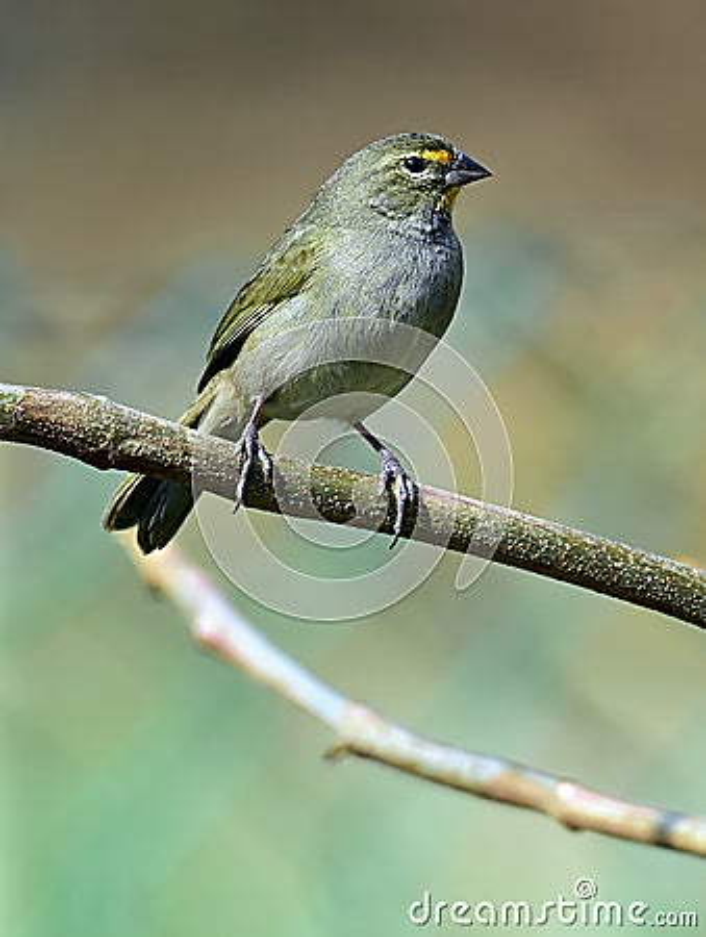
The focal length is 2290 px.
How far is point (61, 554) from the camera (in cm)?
58.1
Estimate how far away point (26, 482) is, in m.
0.61
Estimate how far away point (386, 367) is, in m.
0.44
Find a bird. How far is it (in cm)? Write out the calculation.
Pixel: (330, 321)
Edge pixels: (150, 550), (459, 150)
Apparent size = √((459 - 150)² + (550 - 150)²) = 505 px
True size ≈ 10.0 cm
Distance = focal length · true size / apparent size = 2290 · 10.0 / 505 = 45.3 cm
